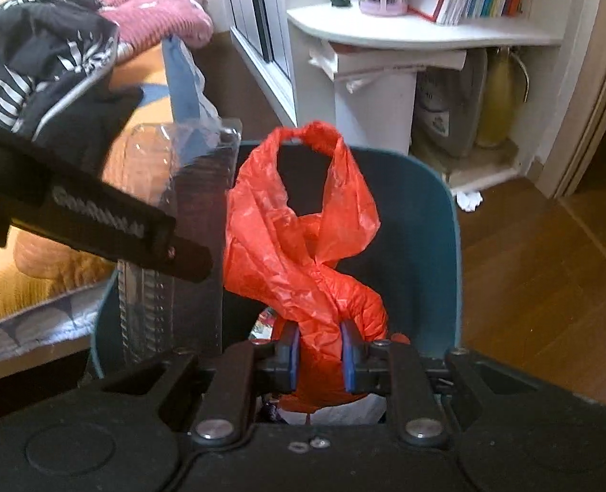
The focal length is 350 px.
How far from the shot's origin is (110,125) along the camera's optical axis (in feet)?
1.419

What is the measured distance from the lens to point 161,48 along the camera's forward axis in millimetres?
615

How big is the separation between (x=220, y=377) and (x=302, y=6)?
2.480 ft

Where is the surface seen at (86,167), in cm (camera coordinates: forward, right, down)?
(39.0, -28.0, -10.0)

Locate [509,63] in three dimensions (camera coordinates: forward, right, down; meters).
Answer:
(0.635, 0.469, -0.422)

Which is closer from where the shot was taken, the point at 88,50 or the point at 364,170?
the point at 364,170

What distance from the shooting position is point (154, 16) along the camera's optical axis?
63.5cm

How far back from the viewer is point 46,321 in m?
0.408

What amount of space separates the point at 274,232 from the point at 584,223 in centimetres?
96.4

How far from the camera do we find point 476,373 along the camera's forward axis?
2.98 inches

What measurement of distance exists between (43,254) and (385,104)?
67.1 centimetres

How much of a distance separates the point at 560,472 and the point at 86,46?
2.318 ft

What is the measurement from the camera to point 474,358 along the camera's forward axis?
0.275 feet

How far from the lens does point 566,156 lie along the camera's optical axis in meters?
0.696

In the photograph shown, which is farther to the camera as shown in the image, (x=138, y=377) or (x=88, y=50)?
(x=88, y=50)

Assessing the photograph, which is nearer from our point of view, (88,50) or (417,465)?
(417,465)

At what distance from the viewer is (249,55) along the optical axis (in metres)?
1.273

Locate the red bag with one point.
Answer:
[300,243]
